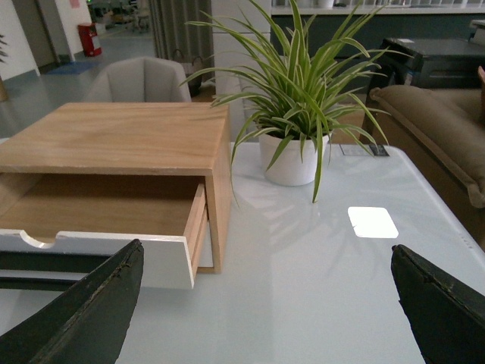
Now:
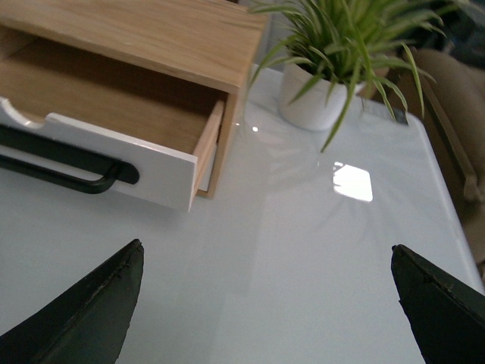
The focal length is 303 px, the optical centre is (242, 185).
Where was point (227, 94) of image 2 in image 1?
[204, 177]
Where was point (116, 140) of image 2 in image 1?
[115, 240]
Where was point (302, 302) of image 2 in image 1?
[330, 354]
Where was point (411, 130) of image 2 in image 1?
[393, 159]
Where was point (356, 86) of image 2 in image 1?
[323, 137]
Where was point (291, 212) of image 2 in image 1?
[298, 266]
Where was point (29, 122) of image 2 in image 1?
[42, 244]
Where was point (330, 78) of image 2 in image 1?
[298, 137]
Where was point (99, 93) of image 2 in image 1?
[100, 205]
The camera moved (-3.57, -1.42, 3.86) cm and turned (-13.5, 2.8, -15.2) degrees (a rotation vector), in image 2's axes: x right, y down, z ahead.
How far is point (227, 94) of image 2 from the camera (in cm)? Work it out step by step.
Match in image 1: (204, 177)
Lens distortion: small
Without the rotation = (204, 177) rotated by (13.5, -2.8, 15.2) degrees = (201, 92)
Shift in x = 201 − 227 = -26 px
Pixels from centre = 201 − 242 = -41 px
Depth = (focal length × move right − pixels from centre × move ahead) ÷ shift = (303 × (-3.57) − (-41) × 3.86) ÷ (-26) = (-1081.71 − (-158.26)) ÷ (-26) = -923.45 ÷ (-26) = 35.5 cm
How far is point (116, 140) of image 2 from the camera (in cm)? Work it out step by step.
Match in image 1: (115, 240)
Lens distortion: small
Without the rotation = (115, 240) rotated by (13.5, -2.8, 15.2) degrees = (97, 131)
Shift in x = 97 − 116 = -19 px
Pixels from centre = 97 − 242 = -145 px
Depth = (focal length × move right − pixels from centre × move ahead) ÷ shift = (303 × (-3.57) − (-145) × 3.86) ÷ (-19) = (-1081.71 − (-559.7)) ÷ (-19) = -522.01 ÷ (-19) = 27.5 cm
